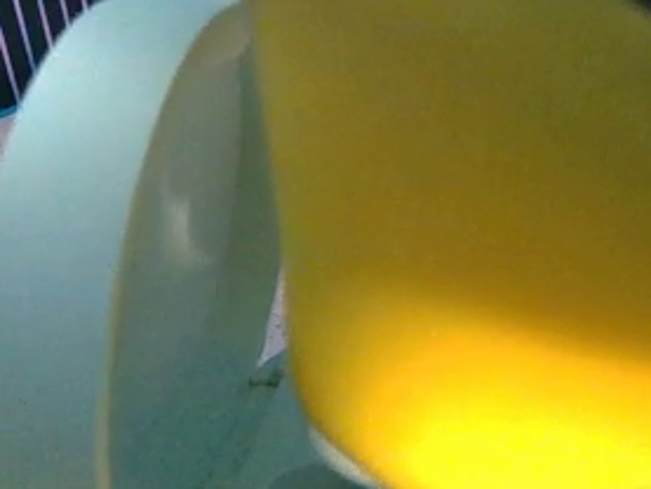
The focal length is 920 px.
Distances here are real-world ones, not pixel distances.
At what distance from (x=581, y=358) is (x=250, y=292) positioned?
0.196 ft

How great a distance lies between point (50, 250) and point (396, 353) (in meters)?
0.02

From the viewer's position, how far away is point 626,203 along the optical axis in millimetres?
28

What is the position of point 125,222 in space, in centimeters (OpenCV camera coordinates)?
(-1.0, -0.1, 4.8)

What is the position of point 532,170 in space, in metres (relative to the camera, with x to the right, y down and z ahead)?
(0.007, -0.002, 0.029)

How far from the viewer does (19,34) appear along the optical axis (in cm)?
63.7

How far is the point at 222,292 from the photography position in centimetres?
8.7

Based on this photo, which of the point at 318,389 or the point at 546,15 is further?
the point at 318,389

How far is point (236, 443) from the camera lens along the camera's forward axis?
72 millimetres

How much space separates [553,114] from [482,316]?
1.1 centimetres

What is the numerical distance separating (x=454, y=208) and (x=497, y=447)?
0.052 feet

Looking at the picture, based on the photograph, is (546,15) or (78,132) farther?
(78,132)

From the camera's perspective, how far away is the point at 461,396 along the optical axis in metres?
0.04

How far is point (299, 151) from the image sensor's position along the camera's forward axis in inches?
1.38

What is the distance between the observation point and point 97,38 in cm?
5.4

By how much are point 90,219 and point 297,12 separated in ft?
0.07

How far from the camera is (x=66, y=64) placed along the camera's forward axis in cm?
5.2

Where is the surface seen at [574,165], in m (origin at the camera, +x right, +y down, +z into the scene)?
(0.008, -0.002, 0.028)

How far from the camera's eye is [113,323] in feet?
0.16
